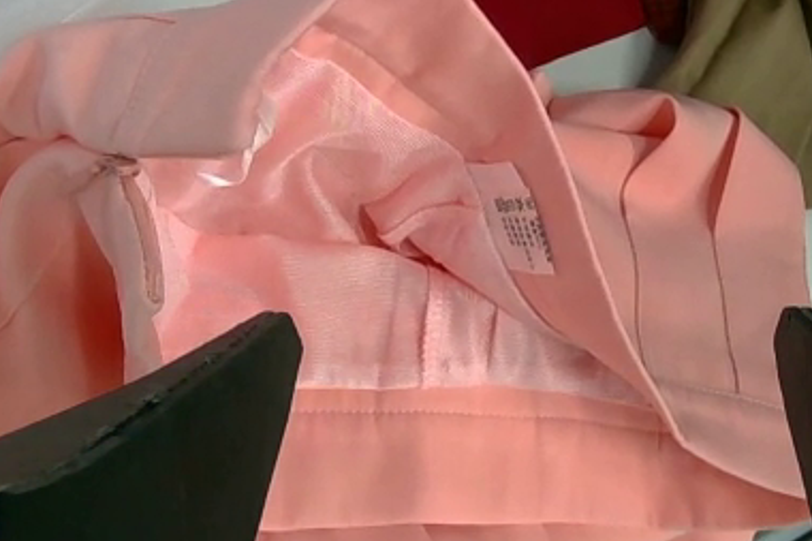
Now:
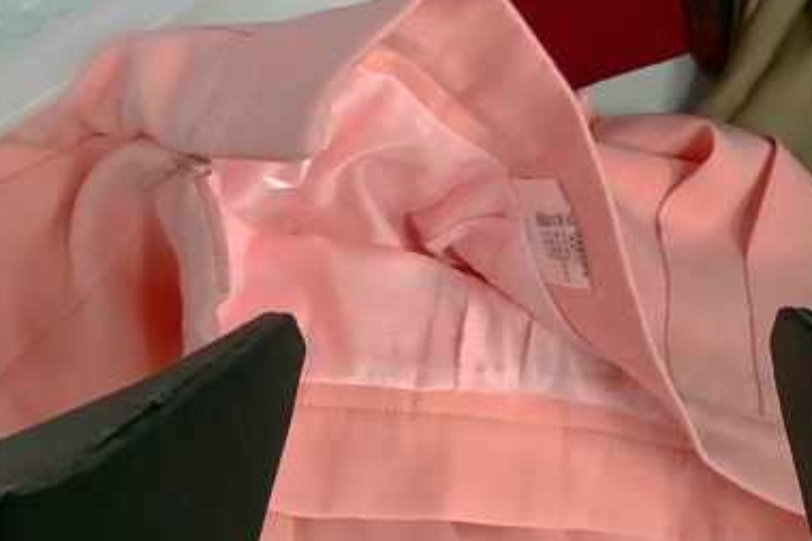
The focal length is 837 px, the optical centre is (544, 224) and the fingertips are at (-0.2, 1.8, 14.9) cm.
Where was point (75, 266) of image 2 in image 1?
[1, 280]
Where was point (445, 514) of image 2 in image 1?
[416, 517]
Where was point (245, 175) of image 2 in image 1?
[182, 174]
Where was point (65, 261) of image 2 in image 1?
out of view
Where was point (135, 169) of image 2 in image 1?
[57, 174]
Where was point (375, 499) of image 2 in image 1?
[341, 506]
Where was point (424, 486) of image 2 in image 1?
[393, 489]
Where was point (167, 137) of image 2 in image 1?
[88, 138]
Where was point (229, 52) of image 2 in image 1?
[151, 43]
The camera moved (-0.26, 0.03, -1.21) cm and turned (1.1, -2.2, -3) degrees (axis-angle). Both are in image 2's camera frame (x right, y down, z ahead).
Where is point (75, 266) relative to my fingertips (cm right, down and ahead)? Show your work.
In image 1: (1, 280)
Lens distortion: small
Without the rotation = (1, 280) rotated by (-1.1, 2.2, 3) degrees = (42, 268)
Parallax in x = 42 - 75 = -33 px
Pixels from centre = 42 - 544 = -502 px
Depth = (focal length · move right - pixels from centre · move ahead) / parallax = (837 · (-0.26) - (-502) · (-1.21)) / (-33) = (-217.62 - 607.42) / (-33) = -825.04 / (-33) = 25.0 cm
Right of the camera = (x - centre x) · depth / focal length = (75 - 544) · 25.0 / 837 = -14.0 cm
Down from the camera = (y - centre y) · depth / focal length = (266 - 224) · 25.0 / 837 = 1.3 cm
From the fingertips = (right, down, depth) - fingertips = (-14.0, 1.3, 25.0) - (-0.2, 1.8, 14.9) = (-13.8, -0.5, 10.1) cm
Would the fingertips close on that exact spot? no
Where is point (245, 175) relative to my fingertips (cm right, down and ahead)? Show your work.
In image 1: (182, 174)
Lens distortion: small
Without the rotation = (182, 174) rotated by (-1.1, 2.2, 3) degrees = (223, 173)
Parallax in x = 223 - 245 = -22 px
Pixels from centre = 223 - 544 = -321 px
Depth = (focal length · move right - pixels from centre · move ahead) / parallax = (837 · (-0.26) - (-321) · (-1.21)) / (-22) = (-217.62 - 388.41) / (-22) = -606.03 / (-22) = 27.5 cm
Right of the camera = (x - centre x) · depth / focal length = (245 - 544) · 27.5 / 837 = -9.8 cm
Down from the camera = (y - centre y) · depth / focal length = (175 - 224) · 27.5 / 837 = -1.6 cm
From the fingertips = (right, down, depth) - fingertips = (-9.8, -1.6, 27.5) - (-0.2, 1.8, 14.9) = (-9.6, -3.4, 12.6) cm
Would the fingertips close on that exact spot? no
